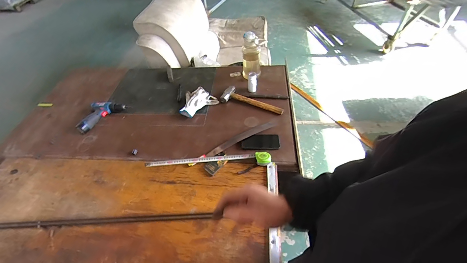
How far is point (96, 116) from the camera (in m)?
1.073
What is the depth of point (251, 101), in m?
1.059
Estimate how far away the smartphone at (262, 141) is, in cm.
92.1
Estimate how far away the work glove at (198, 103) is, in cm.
109.9
